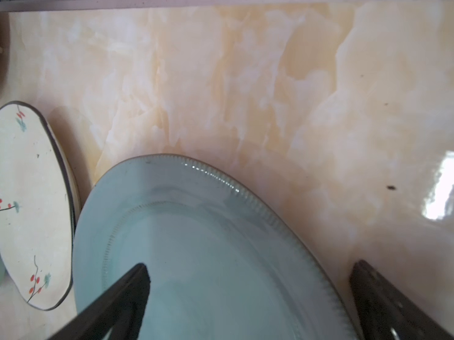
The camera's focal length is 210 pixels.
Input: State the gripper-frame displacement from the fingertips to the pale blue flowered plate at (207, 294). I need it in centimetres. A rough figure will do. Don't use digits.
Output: Left: two centimetres, then down: four centimetres, then forward: two centimetres
